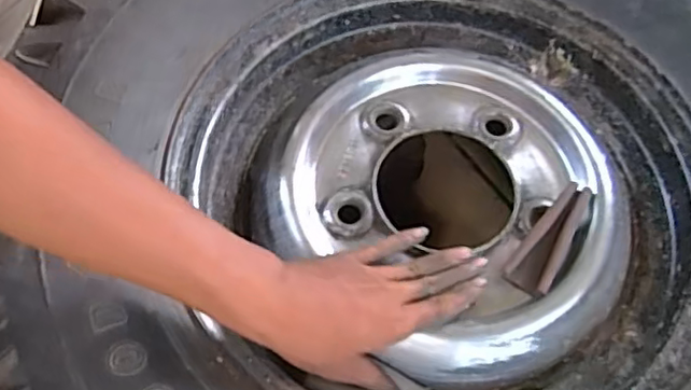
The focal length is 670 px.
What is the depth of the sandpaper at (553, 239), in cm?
53.7
